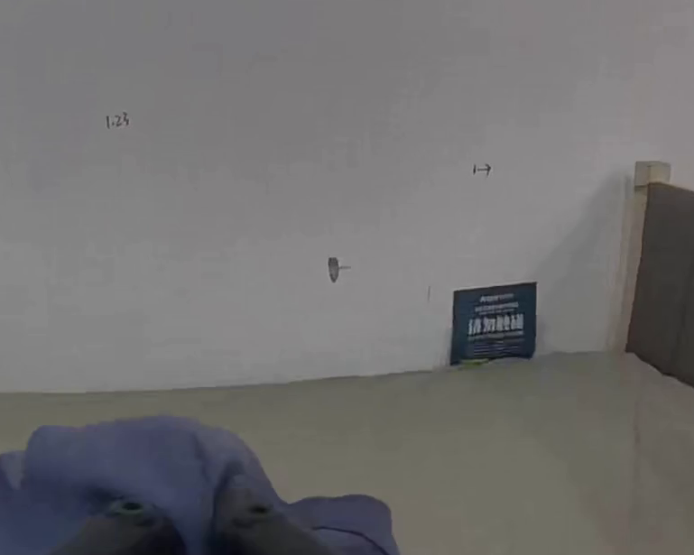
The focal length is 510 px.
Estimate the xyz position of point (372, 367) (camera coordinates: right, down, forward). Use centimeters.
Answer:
(5.1, 16.8, 96.6)

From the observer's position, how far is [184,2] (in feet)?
2.338

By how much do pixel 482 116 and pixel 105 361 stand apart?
810 mm

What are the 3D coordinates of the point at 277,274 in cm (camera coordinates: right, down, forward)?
(-11.8, -0.5, 87.7)

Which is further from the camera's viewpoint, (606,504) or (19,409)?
(19,409)

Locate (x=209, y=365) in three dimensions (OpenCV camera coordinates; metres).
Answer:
(-0.245, 0.163, 0.903)

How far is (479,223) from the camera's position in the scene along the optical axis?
3.023 feet

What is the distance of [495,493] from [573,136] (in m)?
0.643

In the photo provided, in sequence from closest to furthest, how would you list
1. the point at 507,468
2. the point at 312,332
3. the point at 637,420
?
the point at 507,468
the point at 637,420
the point at 312,332

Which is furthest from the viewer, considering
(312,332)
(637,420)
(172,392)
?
(312,332)

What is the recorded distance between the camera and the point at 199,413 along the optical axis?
773mm

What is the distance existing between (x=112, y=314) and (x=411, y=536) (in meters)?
0.623

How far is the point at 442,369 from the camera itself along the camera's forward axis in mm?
926

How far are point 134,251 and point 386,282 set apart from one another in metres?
0.446

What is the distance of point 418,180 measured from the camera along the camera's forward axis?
2.872ft

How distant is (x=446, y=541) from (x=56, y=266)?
0.748m

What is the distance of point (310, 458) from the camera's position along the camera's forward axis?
679 millimetres

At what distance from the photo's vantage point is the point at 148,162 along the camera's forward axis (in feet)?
2.552

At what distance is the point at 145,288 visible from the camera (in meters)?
0.838

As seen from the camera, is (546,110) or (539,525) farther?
(546,110)

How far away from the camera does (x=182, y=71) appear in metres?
0.746

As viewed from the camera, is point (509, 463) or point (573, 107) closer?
point (509, 463)

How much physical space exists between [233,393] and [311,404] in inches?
5.42
